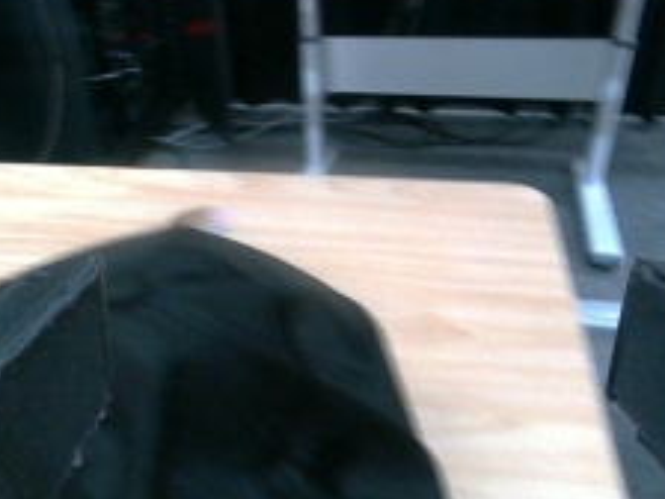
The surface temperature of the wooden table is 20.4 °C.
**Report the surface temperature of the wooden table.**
20.4 °C

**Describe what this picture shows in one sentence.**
A blurry view past two dark gripper fingers shows a black fabric item on a light wood-grain table, with a metal-legged stand and cables on the floor behind it.

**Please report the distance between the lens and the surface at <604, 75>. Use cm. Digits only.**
165

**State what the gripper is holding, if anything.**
Nothing, its jaws are open

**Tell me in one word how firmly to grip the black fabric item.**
Gently

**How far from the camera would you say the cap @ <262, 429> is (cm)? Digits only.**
20

